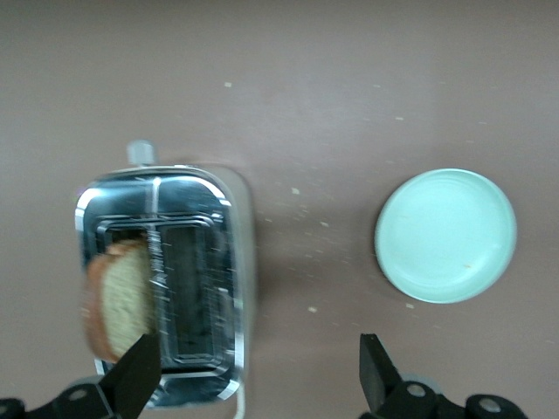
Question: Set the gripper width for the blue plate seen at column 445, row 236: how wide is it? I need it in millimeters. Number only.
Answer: 206

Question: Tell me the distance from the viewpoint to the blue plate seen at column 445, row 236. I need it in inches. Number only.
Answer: 19.7

